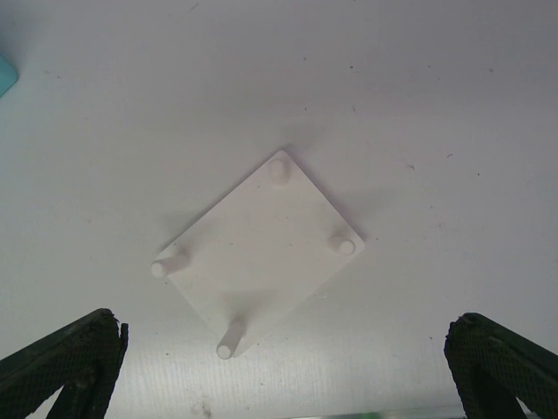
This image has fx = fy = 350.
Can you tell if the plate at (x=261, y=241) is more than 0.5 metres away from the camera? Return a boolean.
False
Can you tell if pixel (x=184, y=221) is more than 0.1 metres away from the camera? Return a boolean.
True
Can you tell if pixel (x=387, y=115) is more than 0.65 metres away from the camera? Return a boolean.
False
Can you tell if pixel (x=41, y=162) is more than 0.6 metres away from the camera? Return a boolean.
False
